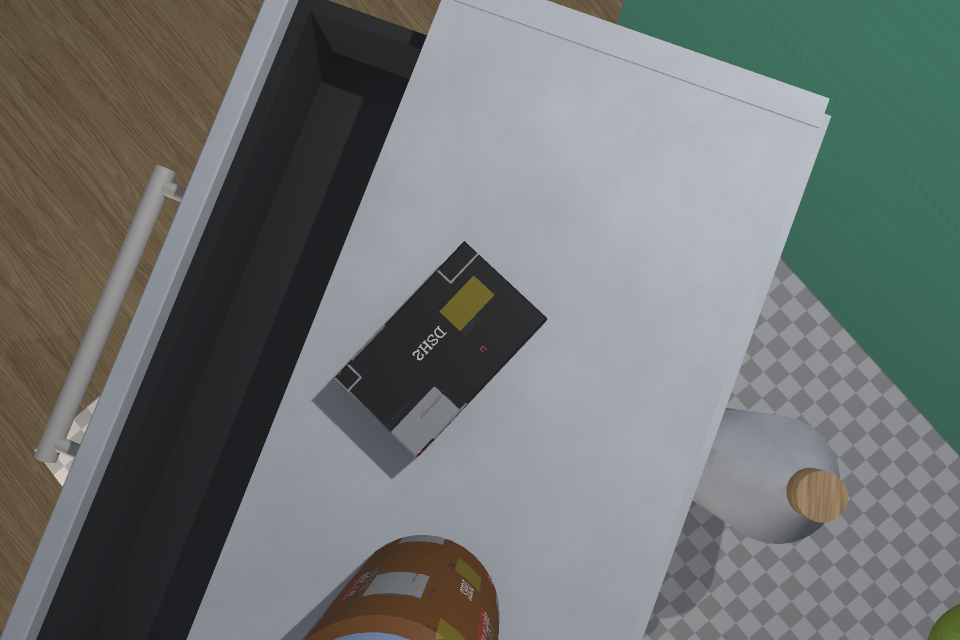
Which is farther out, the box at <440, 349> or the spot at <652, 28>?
spot at <652, 28>
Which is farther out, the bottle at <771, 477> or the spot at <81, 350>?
bottle at <771, 477>
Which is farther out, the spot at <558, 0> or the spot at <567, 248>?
spot at <558, 0>
